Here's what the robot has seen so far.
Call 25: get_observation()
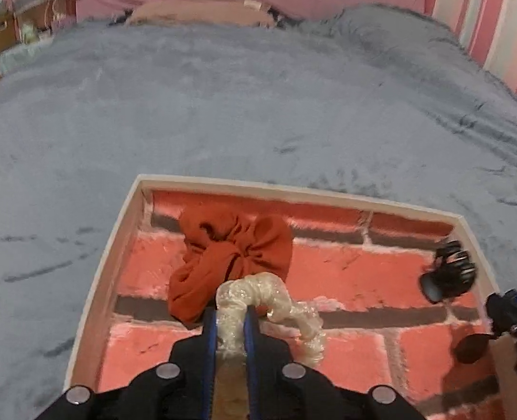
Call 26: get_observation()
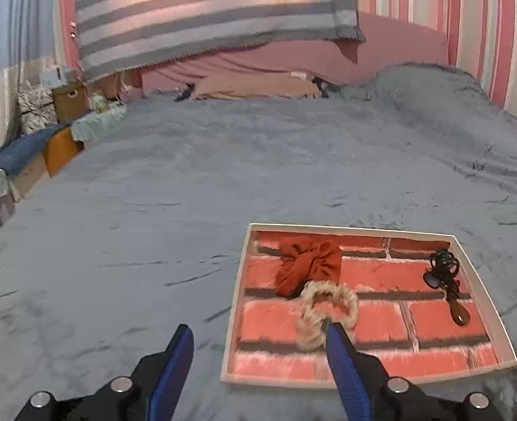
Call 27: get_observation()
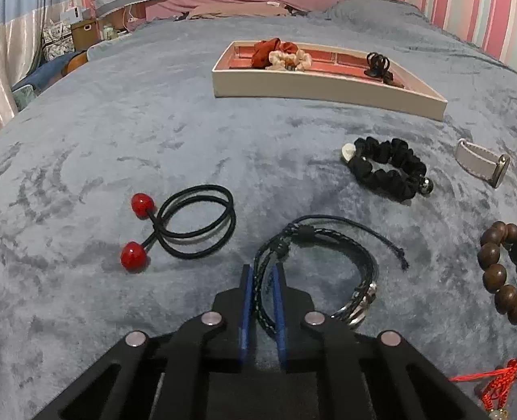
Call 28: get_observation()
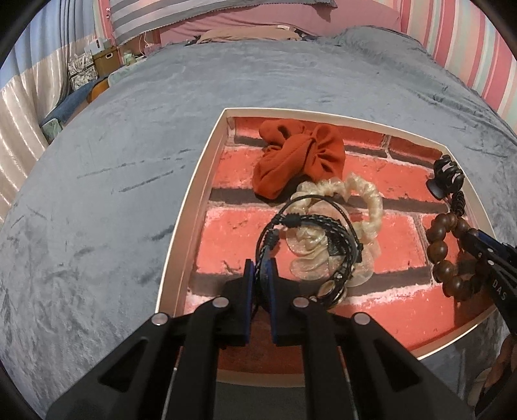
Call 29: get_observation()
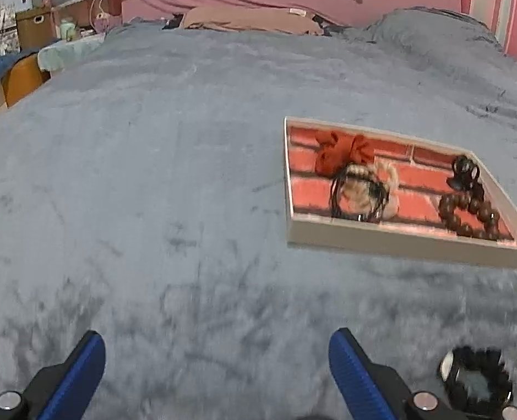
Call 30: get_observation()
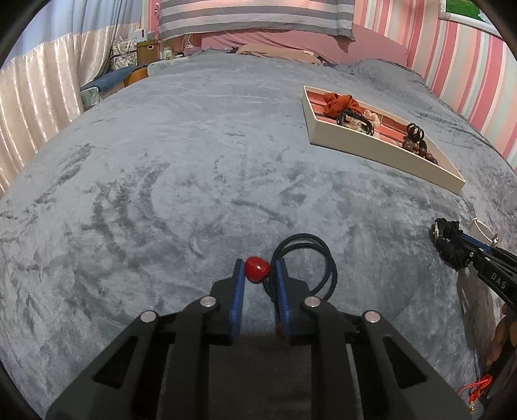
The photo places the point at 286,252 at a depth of 5.3 in.
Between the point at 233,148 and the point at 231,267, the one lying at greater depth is the point at 233,148.
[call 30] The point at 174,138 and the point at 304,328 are 9.7 in apart.
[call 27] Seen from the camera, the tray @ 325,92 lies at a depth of 10.6 in.
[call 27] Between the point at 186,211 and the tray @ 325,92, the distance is 8.7 in.
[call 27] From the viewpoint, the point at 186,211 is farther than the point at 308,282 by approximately 1.3 in.
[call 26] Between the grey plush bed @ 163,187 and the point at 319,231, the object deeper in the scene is the grey plush bed @ 163,187.
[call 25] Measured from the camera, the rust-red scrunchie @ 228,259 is 6.4 in away.
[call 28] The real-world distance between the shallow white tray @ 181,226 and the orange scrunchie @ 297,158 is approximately 3.5 in.
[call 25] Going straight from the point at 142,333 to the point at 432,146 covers 21.0 in.
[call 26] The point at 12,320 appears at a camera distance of 11.5 in.
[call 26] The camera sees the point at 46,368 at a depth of 9.4 in.
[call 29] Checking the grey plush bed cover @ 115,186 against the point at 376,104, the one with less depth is the grey plush bed cover @ 115,186.
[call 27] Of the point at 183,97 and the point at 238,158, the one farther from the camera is the point at 183,97.
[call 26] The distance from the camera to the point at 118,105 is 66.1 in.
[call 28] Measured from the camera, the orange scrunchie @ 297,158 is 5.3 in away.
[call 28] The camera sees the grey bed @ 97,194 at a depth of 7.0 in.
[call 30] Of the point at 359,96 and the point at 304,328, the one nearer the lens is the point at 304,328.
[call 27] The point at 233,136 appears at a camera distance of 8.5 in.
